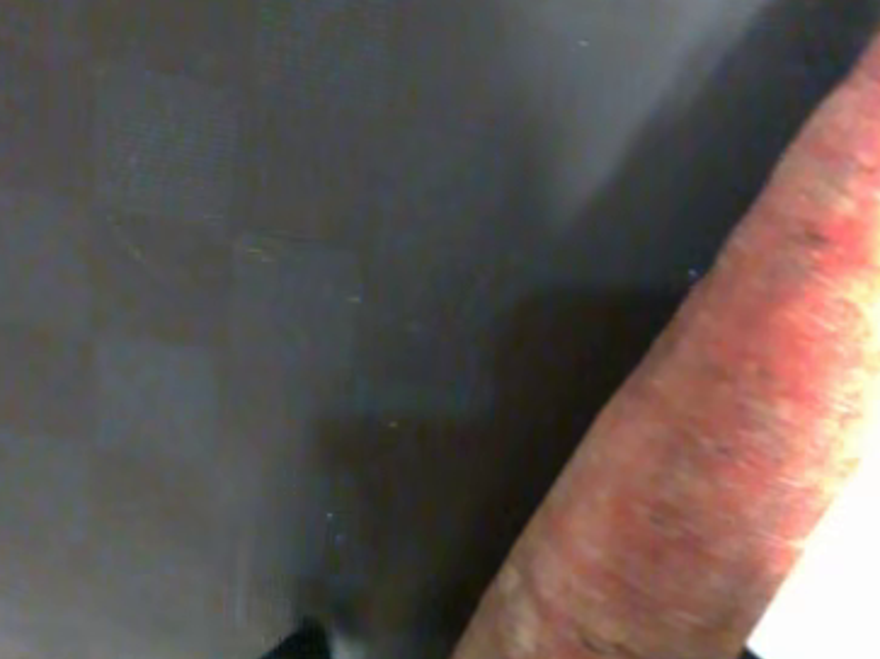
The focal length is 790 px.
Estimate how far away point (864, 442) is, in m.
0.069
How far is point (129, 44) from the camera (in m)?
0.065
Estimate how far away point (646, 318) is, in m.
0.080
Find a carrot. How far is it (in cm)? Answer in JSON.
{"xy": [658, 548], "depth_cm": 6.9}
